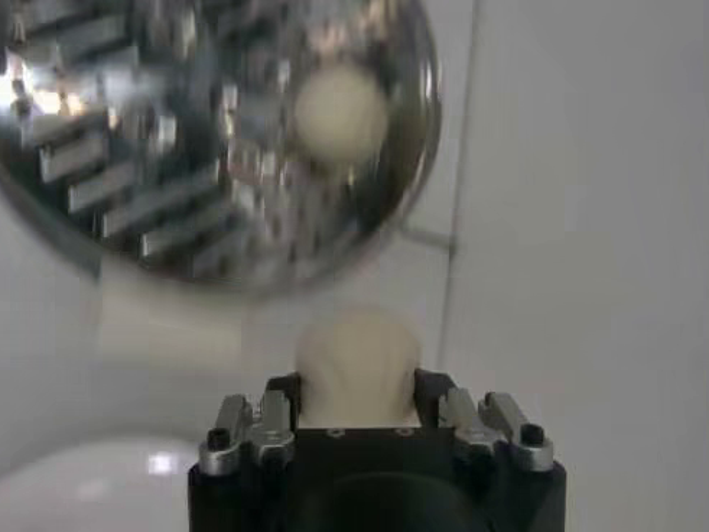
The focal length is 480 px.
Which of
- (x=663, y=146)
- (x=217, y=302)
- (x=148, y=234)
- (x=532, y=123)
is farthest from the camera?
(x=663, y=146)

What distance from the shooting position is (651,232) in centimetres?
79.0

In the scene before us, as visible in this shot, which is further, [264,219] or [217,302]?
[264,219]

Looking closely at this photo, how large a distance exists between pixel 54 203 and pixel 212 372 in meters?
0.23

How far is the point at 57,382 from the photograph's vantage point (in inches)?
15.51

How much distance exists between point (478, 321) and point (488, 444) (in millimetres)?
478

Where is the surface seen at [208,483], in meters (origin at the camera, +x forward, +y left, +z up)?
(0.139, 0.044, -0.065)

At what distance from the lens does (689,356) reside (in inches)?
31.85

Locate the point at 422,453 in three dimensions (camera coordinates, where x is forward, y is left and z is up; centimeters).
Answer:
(15.4, -2.2, -6.1)

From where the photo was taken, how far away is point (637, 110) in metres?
0.79

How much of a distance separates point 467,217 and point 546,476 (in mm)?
501

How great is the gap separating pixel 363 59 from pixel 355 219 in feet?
0.39

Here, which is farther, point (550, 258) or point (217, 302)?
point (550, 258)

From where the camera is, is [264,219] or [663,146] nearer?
[264,219]

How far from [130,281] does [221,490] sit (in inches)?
6.27

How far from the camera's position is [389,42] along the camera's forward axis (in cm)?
36.0

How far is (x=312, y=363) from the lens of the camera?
230mm

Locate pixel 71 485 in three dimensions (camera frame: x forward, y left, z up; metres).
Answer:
(0.378, 0.234, -0.181)

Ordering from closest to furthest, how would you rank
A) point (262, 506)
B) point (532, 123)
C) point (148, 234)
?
point (262, 506) < point (148, 234) < point (532, 123)

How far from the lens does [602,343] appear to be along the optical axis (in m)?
0.72

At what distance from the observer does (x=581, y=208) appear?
2.379 ft

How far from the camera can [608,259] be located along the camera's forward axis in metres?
0.73

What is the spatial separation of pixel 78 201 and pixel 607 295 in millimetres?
718
